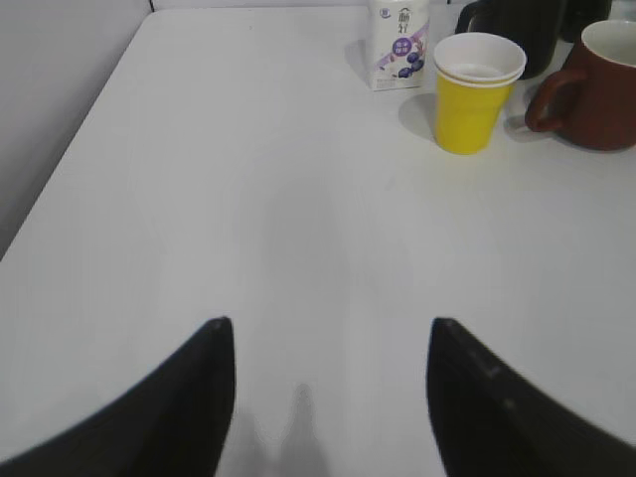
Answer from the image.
Prompt: checking depth order, point x=618, y=81 or point x=313, y=426 nearer the camera?
Response: point x=313, y=426

Prompt: Tell me the distance from the viewpoint to point x=203, y=15. Answer in m. Leave out the unit.
Response: 0.643

Prompt: depth of point x=370, y=276
Answer in m. Leave out the unit.
Response: 0.350

Prompt: the depth at point x=560, y=165? Answer in m. Leave out the unit.
Response: 0.421

Prompt: How far off is point x=560, y=165 from point x=313, y=426? Answer in m. Leave out the unit.
Response: 0.302

Prompt: Which of these two is further from the camera: point x=95, y=119, point x=453, y=442?
Response: point x=95, y=119

Prompt: Estimate the real-world distance between point x=370, y=276 and point x=95, y=119. Answer in m. Leave out the unit.
Response: 0.329

